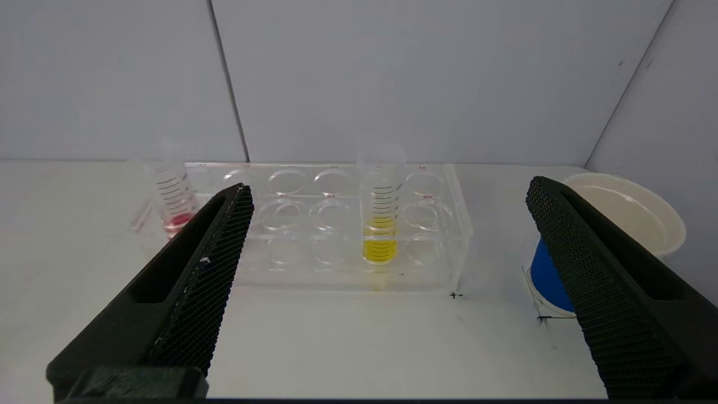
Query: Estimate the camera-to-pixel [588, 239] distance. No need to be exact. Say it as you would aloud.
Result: Nine centimetres.
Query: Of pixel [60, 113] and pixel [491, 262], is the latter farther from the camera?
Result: No.
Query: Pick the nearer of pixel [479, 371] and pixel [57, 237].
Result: Pixel [479, 371].
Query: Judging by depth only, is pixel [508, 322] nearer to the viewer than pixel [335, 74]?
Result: Yes.
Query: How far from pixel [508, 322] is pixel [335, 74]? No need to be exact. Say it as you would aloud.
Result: Twenty-seven centimetres.
